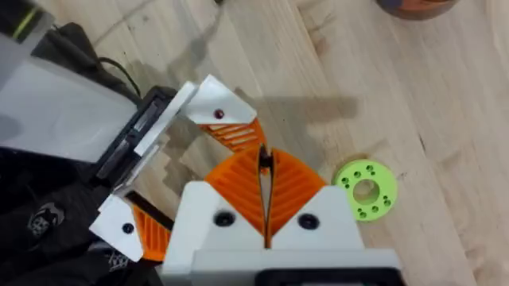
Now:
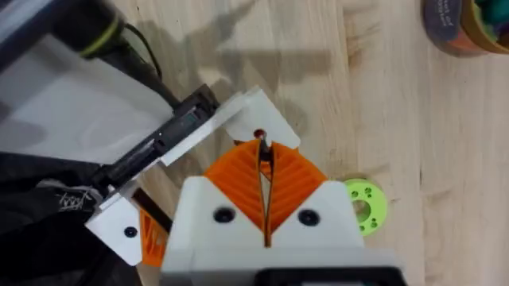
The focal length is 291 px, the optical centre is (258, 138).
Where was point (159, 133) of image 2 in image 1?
[130, 129]
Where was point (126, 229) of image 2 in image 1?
[123, 226]
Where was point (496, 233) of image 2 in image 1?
out of view
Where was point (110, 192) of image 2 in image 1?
[105, 195]
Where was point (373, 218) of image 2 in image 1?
[384, 196]
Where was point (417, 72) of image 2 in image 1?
[385, 44]
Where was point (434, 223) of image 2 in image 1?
[454, 190]
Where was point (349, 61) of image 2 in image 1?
[316, 50]
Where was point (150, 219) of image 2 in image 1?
[145, 215]
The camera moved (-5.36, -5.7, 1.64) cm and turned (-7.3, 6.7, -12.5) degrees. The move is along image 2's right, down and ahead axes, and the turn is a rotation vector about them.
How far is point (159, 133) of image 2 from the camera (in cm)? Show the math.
Match in image 1: (130, 129)
Lens distortion: small
With the camera's turn undone = (130, 129) rotated by (7.3, -6.7, 12.5) degrees = (94, 56)
Disparity in y = 56 − 133 = -77 px
Pixels from centre = 56 − 138 = -82 px
Depth = (focal length × move down − pixels from centre × move ahead) / disparity = (291 × (-5.7) − (-82) × 1.64) / (-77) = (-1658.7 − (-134.48)) / (-77) = -1524.22 / (-77) = 19.8 cm
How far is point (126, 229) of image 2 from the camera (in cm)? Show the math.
Match in image 1: (123, 226)
Lens distortion: small
With the camera's turn undone = (123, 226) rotated by (7.3, -6.7, 12.5) degrees = (70, 156)
Disparity in y = 156 − 229 = -73 px
Pixels from centre = 156 − 138 = 18 px
Depth = (focal length × move down − pixels from centre × move ahead) / disparity = (291 × (-5.7) − 18 × 1.64) / (-73) = (-1658.7 − 29.52) / (-73) = -1688.22 / (-73) = 23.1 cm
